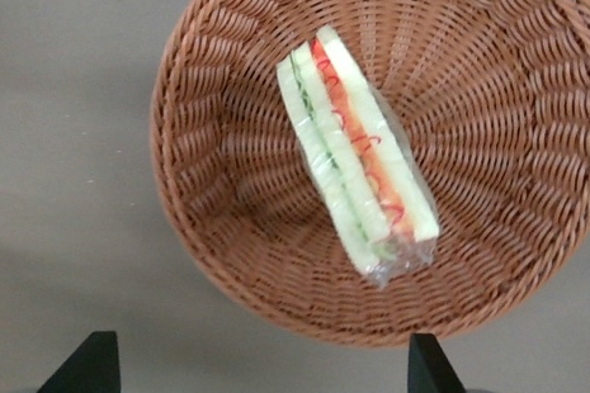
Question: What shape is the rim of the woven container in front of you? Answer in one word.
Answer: Round

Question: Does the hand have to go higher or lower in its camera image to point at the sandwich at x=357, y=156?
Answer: Up.

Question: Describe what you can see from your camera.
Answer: A brown woven basket sits on a plain grey surface, with a sandwich in clear wrapping lying inside it. The sandwich has white bread with green and orange-red fillings. Two dark gripper fingers show at the bottom edge of the view.

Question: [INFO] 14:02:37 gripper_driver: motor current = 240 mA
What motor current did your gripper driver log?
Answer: 240 mA

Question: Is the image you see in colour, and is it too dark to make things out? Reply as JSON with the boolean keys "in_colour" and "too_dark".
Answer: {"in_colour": true, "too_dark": false}

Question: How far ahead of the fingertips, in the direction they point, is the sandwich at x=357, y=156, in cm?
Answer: ~11.2 centimetres.

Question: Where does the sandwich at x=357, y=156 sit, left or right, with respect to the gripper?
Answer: Right.

